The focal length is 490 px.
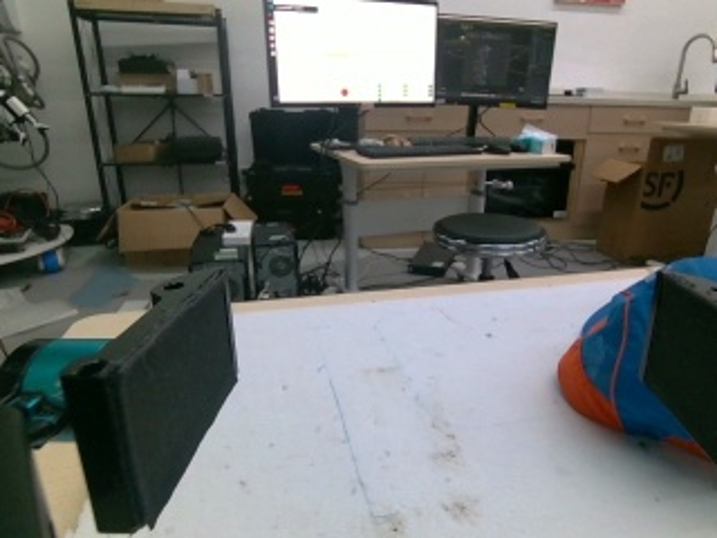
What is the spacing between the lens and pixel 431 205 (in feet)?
6.42

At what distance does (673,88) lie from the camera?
10.553 feet

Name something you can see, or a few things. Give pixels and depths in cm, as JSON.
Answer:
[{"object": "cap", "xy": [617, 346], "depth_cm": 26.9}]

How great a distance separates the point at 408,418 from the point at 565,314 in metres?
0.22

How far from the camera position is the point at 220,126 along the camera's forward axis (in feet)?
9.91

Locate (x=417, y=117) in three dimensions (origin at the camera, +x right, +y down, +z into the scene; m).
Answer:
(0.317, -0.798, 2.550)

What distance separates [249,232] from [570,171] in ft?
6.55

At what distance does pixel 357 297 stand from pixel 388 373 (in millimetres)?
172

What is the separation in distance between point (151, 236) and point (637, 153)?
270.3 cm

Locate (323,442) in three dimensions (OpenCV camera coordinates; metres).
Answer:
(-0.020, 0.102, 0.287)

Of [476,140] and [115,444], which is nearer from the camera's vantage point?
[115,444]

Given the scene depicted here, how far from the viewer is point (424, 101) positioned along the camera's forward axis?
5.916 ft

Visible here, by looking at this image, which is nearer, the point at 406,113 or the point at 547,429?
the point at 547,429

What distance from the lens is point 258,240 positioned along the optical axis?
174.8 centimetres

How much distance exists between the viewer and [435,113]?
2.56 m

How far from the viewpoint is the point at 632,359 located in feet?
0.85

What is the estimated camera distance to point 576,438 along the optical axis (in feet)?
0.93

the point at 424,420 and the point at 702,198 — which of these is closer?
the point at 424,420
